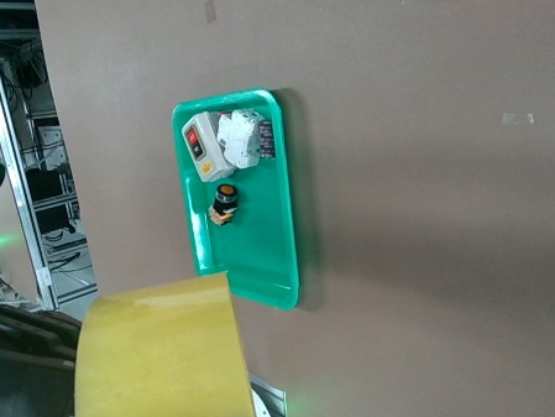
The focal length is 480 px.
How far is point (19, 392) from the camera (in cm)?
19.0
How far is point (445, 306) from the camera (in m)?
0.577
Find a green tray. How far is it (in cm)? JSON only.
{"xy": [252, 249], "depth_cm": 81.0}
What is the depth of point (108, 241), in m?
1.294
